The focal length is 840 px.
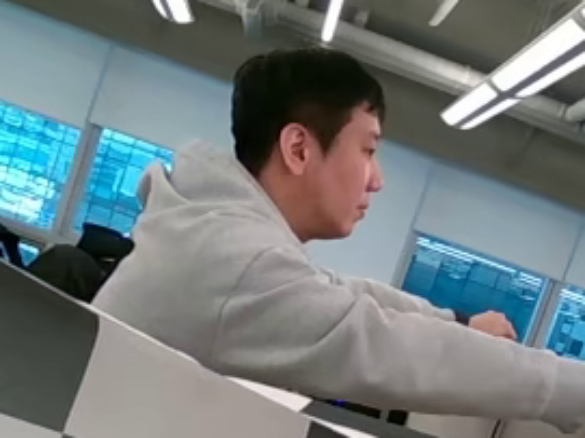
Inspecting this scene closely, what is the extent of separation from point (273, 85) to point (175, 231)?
0.246 m

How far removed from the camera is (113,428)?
546mm

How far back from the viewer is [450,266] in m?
5.708

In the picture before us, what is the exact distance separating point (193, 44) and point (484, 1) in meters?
1.777

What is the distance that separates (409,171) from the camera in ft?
18.888

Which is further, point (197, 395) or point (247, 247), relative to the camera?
point (247, 247)

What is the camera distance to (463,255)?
5.702 m

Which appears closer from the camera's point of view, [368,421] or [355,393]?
[368,421]

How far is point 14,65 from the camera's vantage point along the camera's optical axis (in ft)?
18.386

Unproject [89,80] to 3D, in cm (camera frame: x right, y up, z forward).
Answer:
(-128.5, 86.1, 557.3)

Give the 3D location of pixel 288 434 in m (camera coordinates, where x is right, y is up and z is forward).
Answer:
(-0.003, -0.141, 0.536)

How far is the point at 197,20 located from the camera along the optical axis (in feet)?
17.795

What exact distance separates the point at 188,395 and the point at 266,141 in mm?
584

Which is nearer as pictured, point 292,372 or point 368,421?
point 368,421

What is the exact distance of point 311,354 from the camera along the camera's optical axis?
0.906 metres

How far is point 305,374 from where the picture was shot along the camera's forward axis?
90.8cm

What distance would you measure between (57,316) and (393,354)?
0.453 metres

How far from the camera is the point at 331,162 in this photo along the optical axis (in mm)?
1085

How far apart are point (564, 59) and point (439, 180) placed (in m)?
2.450

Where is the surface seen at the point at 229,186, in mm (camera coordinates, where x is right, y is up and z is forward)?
(-74, 36, 1025)

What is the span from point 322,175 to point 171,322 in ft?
0.956
